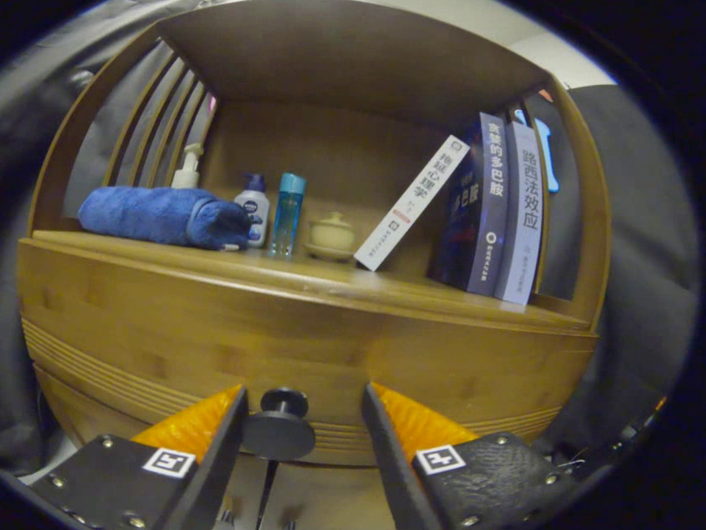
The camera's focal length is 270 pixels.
Say the depth of point [140, 306]. Roughly is fine.

122 millimetres

Tell me the distance from the viewpoint to point [308, 286]. Roughly is fine.

145 millimetres

Quick one: depth of point [269, 222]? Roughly is fine.

471 millimetres

Can you tell how far point [92, 382] is from the camera? Roughly is fine.

108 millimetres

